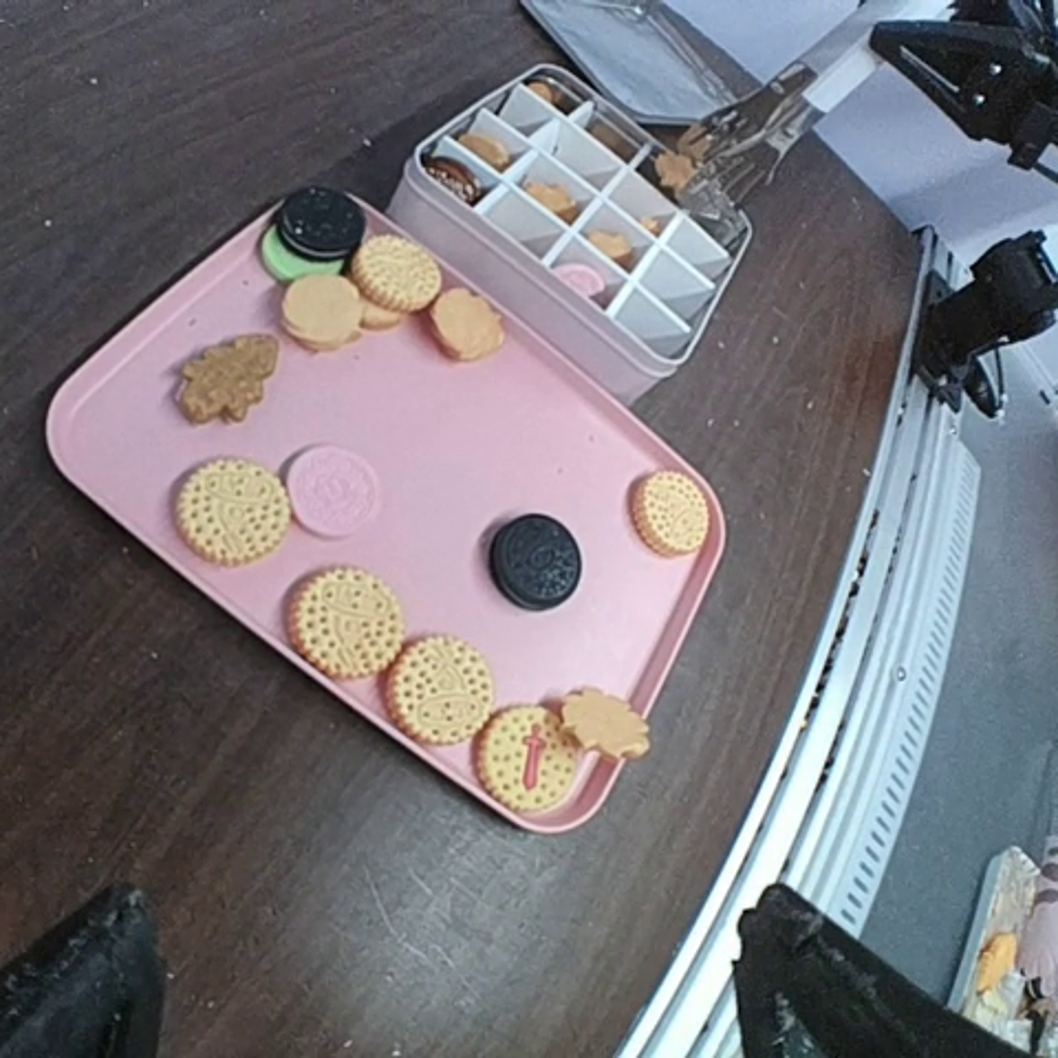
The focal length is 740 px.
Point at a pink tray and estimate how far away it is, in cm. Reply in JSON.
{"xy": [474, 446], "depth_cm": 36.7}
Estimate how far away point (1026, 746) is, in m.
0.483
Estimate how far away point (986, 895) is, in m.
0.407
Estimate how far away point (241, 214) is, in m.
0.365
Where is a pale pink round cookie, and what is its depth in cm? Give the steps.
Pixel: (331, 486)
Edge pixels: (287, 491), (378, 491)
Span in pixels = 378 - 287 = 91 px
Actual span ~ 4.1 cm
Depth = focal length * actual span / span in pixels = 740 * 4.1 / 91 = 33.3 cm
